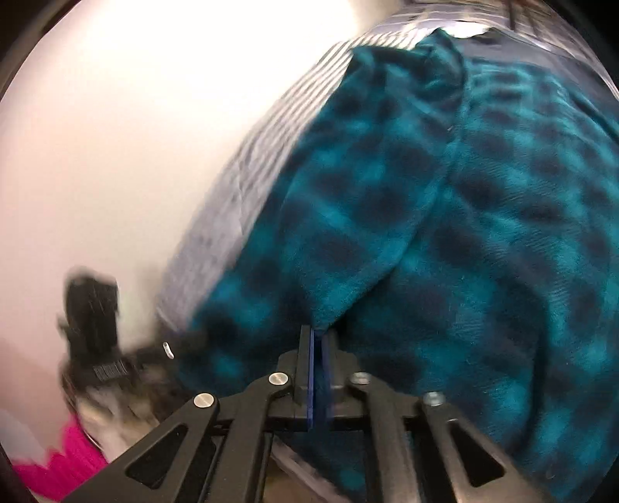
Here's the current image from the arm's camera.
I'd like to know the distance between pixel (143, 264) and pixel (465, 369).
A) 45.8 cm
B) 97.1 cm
A)
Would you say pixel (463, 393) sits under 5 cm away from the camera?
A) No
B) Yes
A)
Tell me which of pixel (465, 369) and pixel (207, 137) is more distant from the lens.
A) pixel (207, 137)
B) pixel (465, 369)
A)
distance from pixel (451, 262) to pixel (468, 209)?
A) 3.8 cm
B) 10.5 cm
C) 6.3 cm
A)
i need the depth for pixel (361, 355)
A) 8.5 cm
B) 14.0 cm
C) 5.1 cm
B)
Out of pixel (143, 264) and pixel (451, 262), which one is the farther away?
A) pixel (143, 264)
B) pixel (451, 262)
A)
